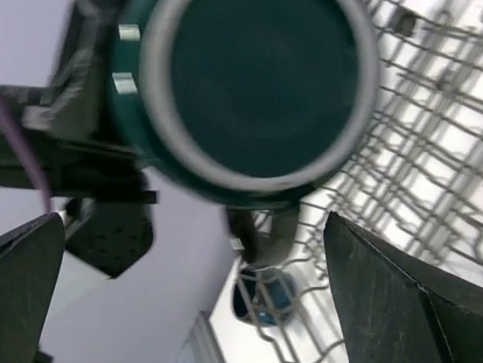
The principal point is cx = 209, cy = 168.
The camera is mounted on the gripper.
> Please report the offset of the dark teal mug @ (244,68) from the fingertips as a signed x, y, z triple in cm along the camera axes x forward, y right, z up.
(-1.6, 1.6, 4.7)
